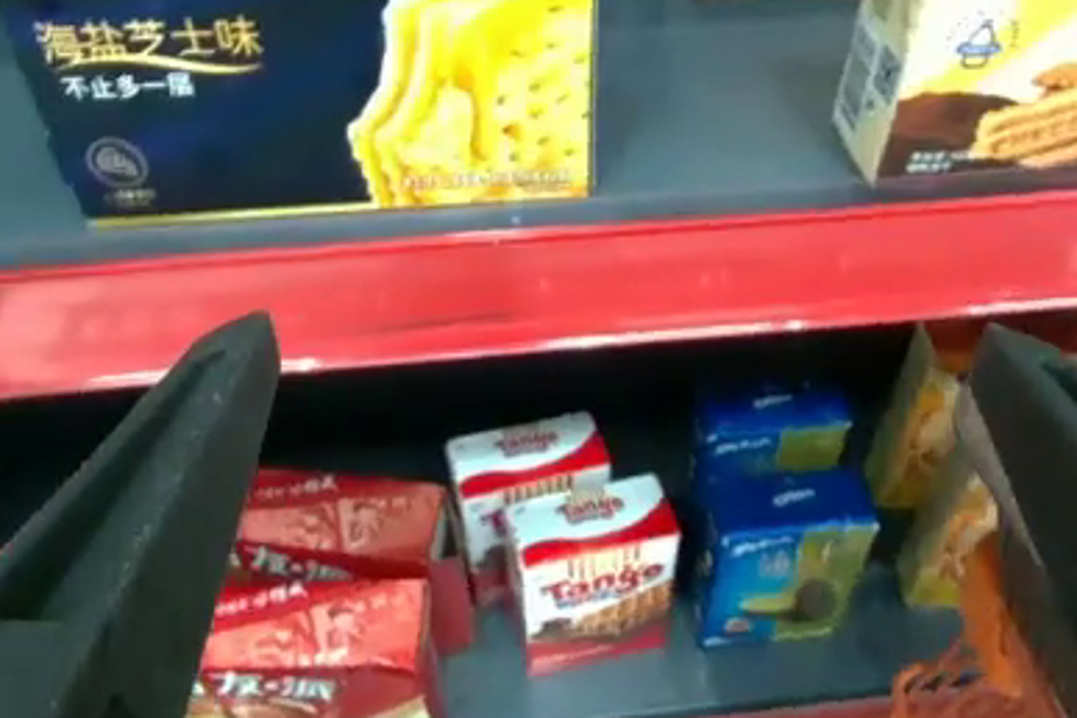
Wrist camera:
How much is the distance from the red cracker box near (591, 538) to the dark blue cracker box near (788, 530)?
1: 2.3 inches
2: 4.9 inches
2: 4.9 inches

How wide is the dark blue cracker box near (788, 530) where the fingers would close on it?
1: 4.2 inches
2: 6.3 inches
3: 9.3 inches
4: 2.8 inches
1: 4.2 inches

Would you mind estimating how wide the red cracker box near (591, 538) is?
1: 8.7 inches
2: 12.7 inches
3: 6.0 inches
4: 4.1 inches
4: 4.1 inches

